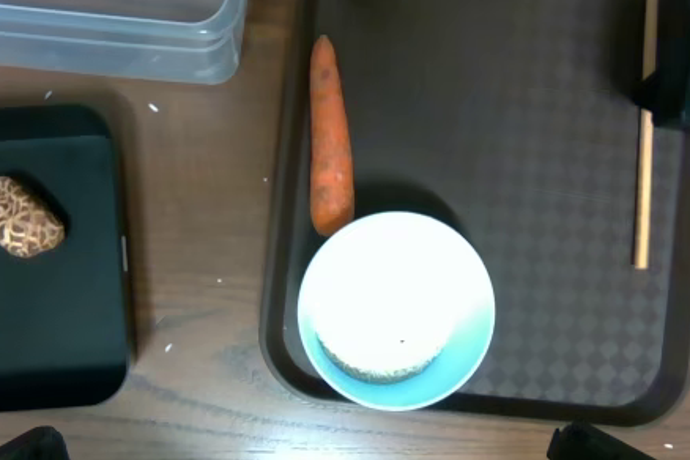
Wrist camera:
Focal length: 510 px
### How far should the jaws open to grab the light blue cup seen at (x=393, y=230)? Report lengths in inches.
Around 4.7 inches, I'd say.

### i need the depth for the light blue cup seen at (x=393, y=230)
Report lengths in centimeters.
It's roughly 31.9 centimeters from the lens.

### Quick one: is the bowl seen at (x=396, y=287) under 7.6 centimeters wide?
no

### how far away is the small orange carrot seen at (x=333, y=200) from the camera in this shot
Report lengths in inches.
The depth is 13.0 inches.

